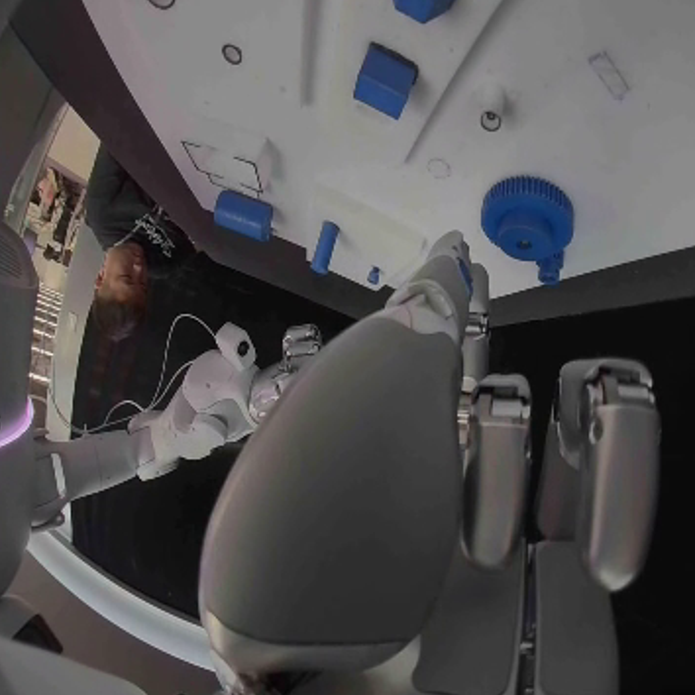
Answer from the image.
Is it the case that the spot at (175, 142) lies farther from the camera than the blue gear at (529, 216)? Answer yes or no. yes
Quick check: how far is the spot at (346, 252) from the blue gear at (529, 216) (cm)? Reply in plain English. The direct distance between the spot at (346, 252) and the blue gear at (529, 216) works out to 19.4 centimetres.
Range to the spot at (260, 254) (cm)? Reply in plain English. Along the camera's viewing axis, the spot at (260, 254) is 49.6 centimetres out.
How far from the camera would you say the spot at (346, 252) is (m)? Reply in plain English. The camera is separated from the spot at (346, 252) by 0.284 metres.
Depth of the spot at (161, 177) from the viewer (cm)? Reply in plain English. The spot at (161, 177) sits 29.9 centimetres from the camera.
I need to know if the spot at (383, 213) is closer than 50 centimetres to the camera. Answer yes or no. yes
